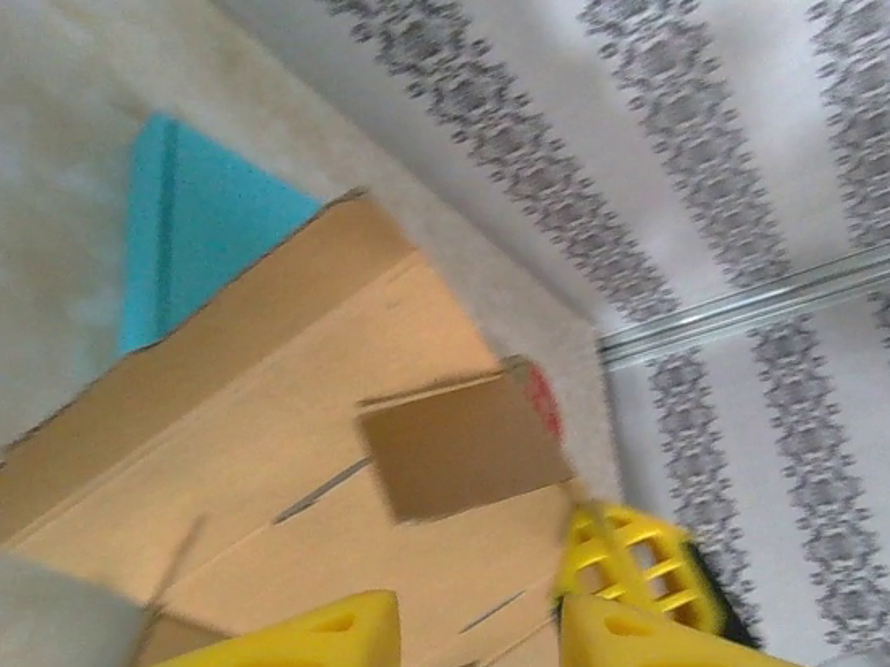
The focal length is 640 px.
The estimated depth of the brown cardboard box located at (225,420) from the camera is 18.2 cm.
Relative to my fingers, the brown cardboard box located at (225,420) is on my left.
